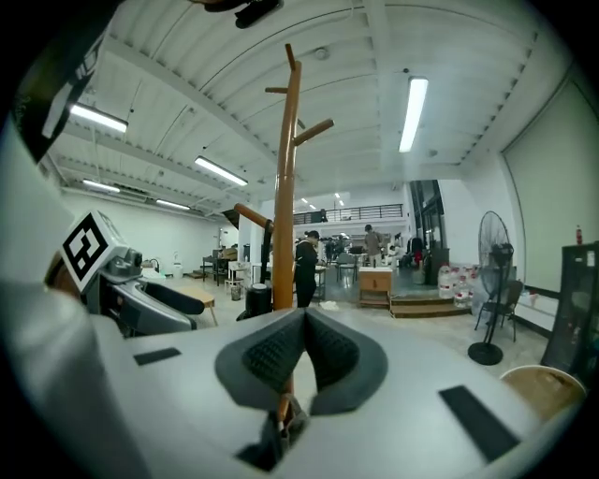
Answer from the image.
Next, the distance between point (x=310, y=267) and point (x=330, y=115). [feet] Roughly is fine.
7 feet
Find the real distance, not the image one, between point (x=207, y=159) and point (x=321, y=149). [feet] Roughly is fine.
7 feet
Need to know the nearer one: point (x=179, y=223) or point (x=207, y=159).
point (x=207, y=159)
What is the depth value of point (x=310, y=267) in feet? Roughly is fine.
7 feet
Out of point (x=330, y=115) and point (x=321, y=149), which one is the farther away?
point (x=321, y=149)
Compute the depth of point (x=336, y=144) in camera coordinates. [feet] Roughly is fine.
7 feet
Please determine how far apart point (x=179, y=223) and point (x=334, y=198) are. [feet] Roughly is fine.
19 feet
